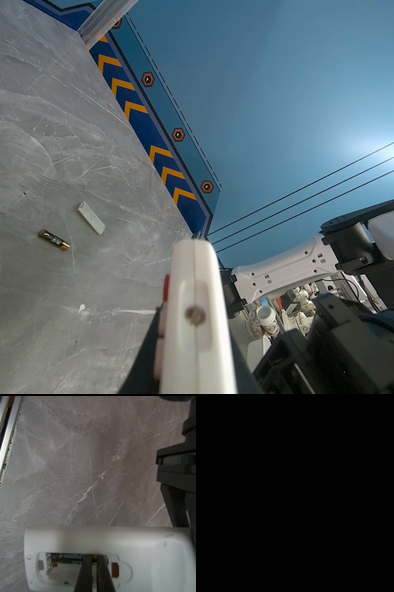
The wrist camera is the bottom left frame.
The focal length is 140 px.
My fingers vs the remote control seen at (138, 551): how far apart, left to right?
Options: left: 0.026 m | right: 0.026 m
right: 0.026 m
